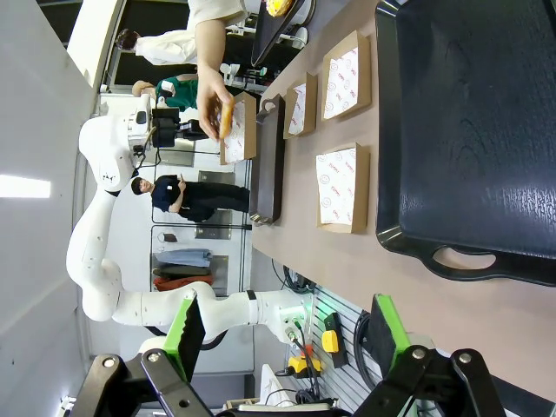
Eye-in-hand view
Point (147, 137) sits 63 centimetres from the camera.
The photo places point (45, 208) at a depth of 251 centimetres.
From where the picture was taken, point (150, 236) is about 393 centimetres away.
